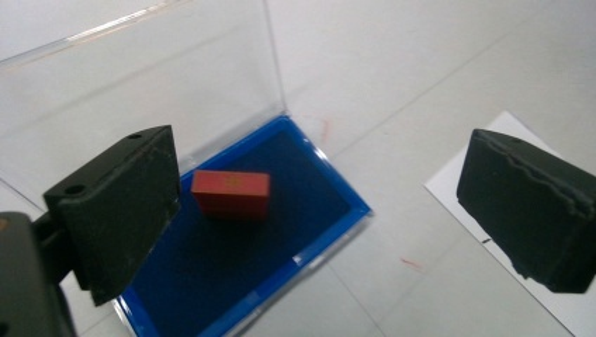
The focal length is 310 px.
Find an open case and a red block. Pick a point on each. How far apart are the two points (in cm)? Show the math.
Open case: at (281, 232), depth ~ 16.8 cm
Red block: at (231, 194), depth ~ 14.4 cm
Difference across the image ~ 3.2 cm
Depth difference = 16.8 - 14.4 = 2.4 cm
Distance = sqrt(difference across the image**2 + depth difference**2) = sqrt(3.2**2 + 2.4**2) = 4.0 cm
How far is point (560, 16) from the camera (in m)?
0.311
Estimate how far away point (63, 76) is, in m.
0.209
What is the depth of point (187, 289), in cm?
15.0
